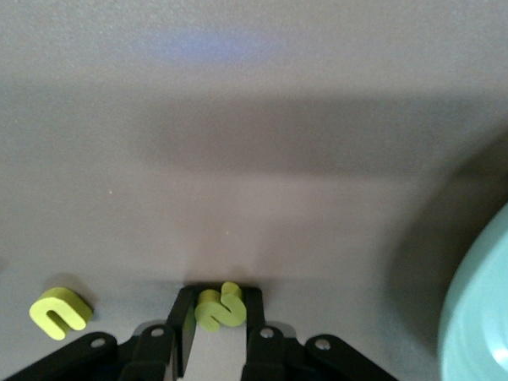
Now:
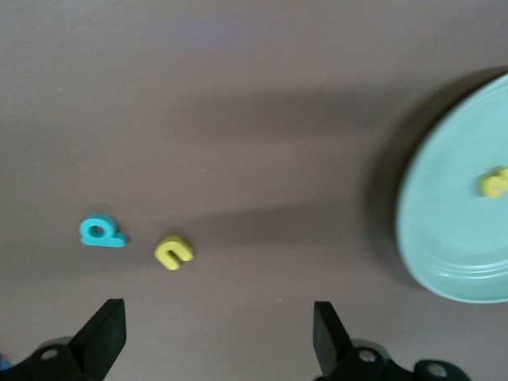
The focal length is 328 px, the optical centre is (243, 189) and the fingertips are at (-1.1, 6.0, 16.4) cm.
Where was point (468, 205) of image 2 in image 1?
out of view
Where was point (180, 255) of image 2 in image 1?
[67, 320]
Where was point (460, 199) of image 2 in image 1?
out of view
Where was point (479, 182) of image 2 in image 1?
out of view
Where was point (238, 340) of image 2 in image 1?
out of view
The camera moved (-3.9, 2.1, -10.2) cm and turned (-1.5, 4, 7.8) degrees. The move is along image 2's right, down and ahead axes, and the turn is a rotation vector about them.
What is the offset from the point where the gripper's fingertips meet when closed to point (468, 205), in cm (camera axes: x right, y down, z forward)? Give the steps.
In image 1: out of view, so can't triangulate
Estimated depth ≈ 26.4 cm
Right of the camera ≈ 18.3 cm
Down from the camera ≈ 1.3 cm
From the fingertips = (right, down, depth) − fingertips = (18.3, 1.3, 26.4) − (-1.1, 6.0, 16.4) = (19.4, -4.7, 10.0) cm
Is that point where the fingertips would close? no
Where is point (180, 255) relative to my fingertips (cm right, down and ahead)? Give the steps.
In image 1: (67, 320)
Lens distortion: small
Without the rotation = (67, 320) rotated by (1.5, -4, -7.8) degrees = (58, 340)
Shift in x = 58 − 180 = -122 px
Pixels from centre = 58 − 243 = -185 px
Depth = (focal length × move right − pixels from centre × move ahead) ÷ shift = (328 × (-3.9) − (-185) × (-10.2)) ÷ (-122) = (-1279.2 − 1887) ÷ (-122) = -3166.2 ÷ (-122) = 26.0 cm
Right of the camera = (x − centre x) × depth ÷ focal length = (180 − 243) × 26.0 ÷ 328 = -5.0 cm
Down from the camera = (y − centre y) × depth ÷ focal length = (255 − 189) × 26.0 ÷ 328 = 5.2 cm
From the fingertips = (right, down, depth) − fingertips = (-5.0, 5.2, 26.0) − (-1.1, 6.0, 16.4) = (-3.9, -0.8, 9.6) cm
Is that point where the fingertips would close? no
